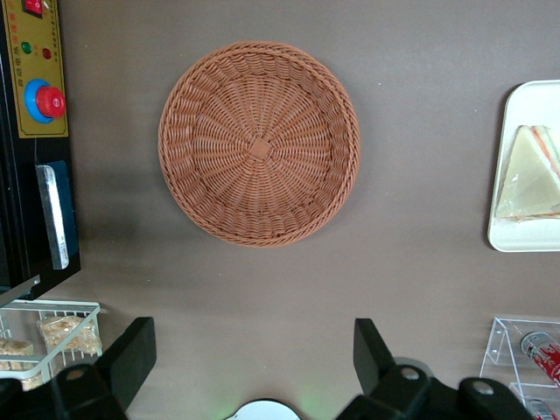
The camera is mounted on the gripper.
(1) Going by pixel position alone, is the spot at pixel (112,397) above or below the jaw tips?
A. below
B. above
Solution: A
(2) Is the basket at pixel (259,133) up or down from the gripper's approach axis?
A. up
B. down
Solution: A
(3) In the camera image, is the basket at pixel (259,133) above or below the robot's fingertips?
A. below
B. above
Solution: B
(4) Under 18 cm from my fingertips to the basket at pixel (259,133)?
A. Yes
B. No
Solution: B
